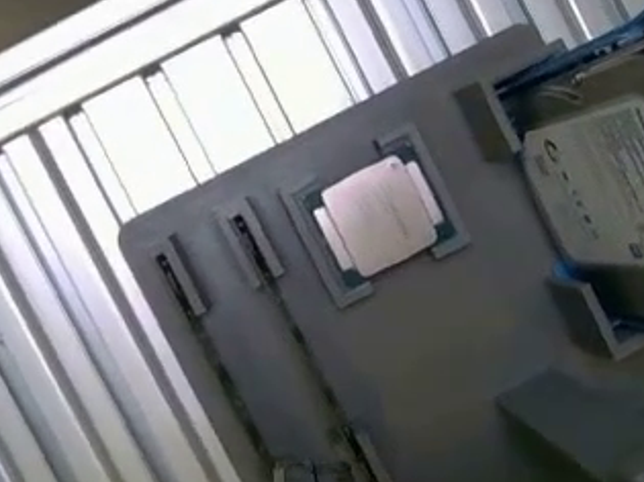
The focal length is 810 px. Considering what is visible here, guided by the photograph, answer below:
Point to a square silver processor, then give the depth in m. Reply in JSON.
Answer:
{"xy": [381, 217], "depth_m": 0.345}

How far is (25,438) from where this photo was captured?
0.356 meters

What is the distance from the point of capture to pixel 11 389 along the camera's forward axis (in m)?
0.357

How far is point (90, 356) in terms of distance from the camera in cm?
35.9

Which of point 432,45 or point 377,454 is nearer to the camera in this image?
point 377,454

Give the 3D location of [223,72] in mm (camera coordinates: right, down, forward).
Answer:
(-44, -76, 359)

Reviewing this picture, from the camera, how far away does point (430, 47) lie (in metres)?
0.367

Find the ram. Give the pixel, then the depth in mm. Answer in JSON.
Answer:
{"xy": [311, 356], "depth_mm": 355}

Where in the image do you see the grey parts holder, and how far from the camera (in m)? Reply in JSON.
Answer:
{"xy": [458, 329], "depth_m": 0.364}

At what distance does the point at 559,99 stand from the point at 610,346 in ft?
0.344

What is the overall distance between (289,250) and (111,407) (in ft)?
0.355

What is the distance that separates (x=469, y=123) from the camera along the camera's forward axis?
0.360 m

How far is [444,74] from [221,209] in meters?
0.117

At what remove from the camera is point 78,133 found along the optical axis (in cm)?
35.6

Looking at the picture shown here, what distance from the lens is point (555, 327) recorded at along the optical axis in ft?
1.207

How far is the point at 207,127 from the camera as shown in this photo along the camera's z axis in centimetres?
35.8

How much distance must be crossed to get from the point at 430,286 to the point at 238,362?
0.091 metres

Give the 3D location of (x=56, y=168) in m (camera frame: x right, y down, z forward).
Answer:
(-0.120, -0.033, 0.354)
